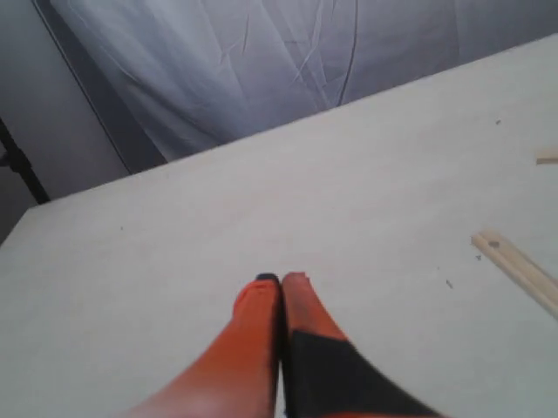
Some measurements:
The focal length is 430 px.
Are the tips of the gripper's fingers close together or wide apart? The tips of the gripper's fingers are close together.
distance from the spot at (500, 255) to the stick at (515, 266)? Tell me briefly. Approximately 1.5 centimetres.
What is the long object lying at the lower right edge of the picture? It is a pale wooden stick.
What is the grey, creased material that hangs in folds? A curtain or fabric sheet
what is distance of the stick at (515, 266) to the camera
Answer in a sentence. It's roughly 33.1 centimetres from the lens.
